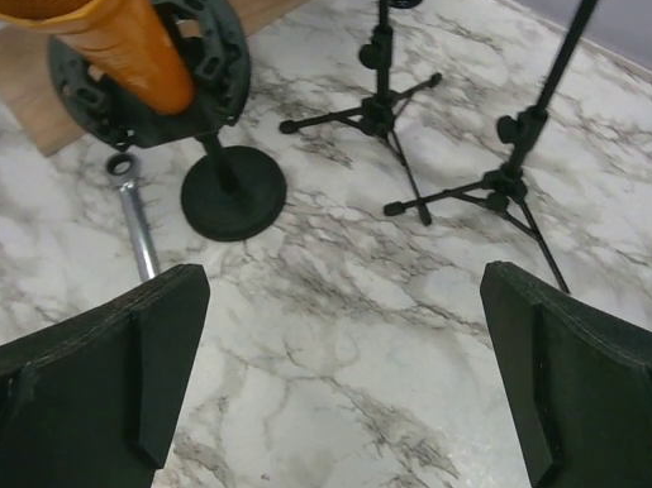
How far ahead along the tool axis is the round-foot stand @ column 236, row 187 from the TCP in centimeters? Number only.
26.2

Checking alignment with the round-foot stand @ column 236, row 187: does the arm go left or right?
left

